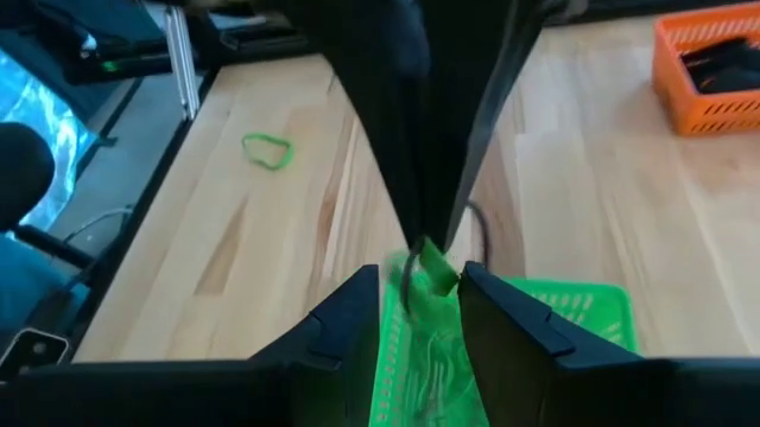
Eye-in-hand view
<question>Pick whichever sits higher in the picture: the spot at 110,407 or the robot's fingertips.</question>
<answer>In the picture, the robot's fingertips appear higher than the spot at 110,407.</answer>
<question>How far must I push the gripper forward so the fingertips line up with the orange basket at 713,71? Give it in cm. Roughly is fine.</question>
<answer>Roughly 27 cm ahead of the tips.</answer>
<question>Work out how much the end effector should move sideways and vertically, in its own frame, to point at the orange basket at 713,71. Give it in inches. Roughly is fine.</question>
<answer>Move 11 in to the right and 2 in up.</answer>
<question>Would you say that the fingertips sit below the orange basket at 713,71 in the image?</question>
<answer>Yes.</answer>
